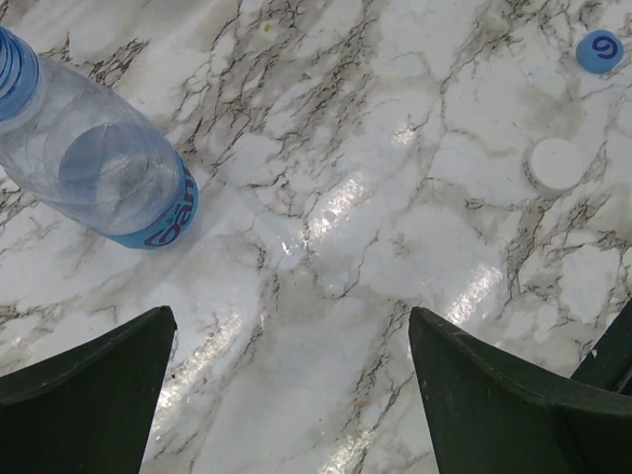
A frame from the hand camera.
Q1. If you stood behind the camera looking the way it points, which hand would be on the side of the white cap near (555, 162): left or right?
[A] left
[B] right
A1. [B] right

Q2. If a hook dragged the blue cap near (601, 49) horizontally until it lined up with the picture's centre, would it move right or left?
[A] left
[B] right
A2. [A] left

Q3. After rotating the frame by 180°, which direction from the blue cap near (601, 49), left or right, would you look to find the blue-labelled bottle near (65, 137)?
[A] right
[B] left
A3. [A] right

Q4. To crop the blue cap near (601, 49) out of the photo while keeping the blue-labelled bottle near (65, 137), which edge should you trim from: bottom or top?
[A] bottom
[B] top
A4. [B] top

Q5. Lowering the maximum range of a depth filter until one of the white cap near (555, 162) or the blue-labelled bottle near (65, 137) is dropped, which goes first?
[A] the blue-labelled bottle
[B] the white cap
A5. [B] the white cap

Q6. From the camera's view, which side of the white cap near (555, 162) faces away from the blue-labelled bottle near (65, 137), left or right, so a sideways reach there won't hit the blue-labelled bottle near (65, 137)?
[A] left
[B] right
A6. [B] right

